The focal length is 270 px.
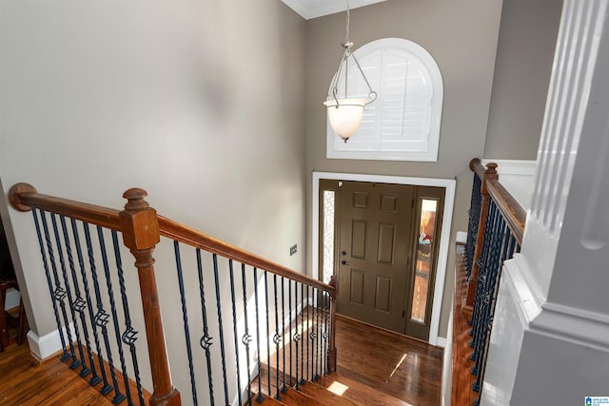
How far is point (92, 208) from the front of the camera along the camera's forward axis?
3.29 ft

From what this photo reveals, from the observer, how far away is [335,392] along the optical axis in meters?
2.48

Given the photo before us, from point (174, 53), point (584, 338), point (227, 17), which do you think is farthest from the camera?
point (227, 17)

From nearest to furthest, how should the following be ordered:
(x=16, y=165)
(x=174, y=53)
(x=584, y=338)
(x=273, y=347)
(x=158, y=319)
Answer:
(x=584, y=338)
(x=158, y=319)
(x=16, y=165)
(x=174, y=53)
(x=273, y=347)

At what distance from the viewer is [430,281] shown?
3.63m

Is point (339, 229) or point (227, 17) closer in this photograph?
point (227, 17)

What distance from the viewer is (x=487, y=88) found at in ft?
9.70

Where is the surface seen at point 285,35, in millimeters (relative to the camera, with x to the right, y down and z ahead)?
(-232, -2091, 3406)

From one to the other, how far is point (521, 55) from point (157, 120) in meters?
3.63

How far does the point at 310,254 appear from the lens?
4.43 meters

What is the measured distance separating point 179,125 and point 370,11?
2.71 metres

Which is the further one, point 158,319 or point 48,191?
point 48,191

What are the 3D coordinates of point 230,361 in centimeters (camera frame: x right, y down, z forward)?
(-80, 172, 295)

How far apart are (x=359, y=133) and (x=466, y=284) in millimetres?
2261

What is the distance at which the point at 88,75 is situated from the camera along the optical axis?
1654 mm

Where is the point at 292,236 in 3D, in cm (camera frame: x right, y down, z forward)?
(-18, 50, 405)

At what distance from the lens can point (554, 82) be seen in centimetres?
50

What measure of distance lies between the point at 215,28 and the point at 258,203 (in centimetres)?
181

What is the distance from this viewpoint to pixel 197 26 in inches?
90.3

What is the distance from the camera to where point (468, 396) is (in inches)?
48.1

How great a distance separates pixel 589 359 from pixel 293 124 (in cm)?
367

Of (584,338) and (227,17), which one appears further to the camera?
(227,17)

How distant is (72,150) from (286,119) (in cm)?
245
